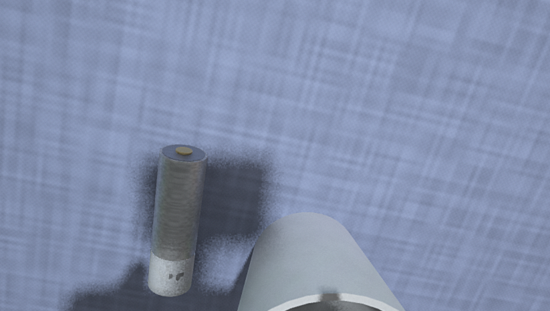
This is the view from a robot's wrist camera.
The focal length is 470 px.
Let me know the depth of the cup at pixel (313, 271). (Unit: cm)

17.2 cm

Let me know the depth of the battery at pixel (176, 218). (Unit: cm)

20.8 cm

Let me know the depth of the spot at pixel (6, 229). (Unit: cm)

22.9 cm

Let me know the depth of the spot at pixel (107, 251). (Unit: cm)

23.6 cm

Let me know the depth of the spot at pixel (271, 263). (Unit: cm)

19.1 cm

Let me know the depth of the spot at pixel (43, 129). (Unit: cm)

21.2 cm

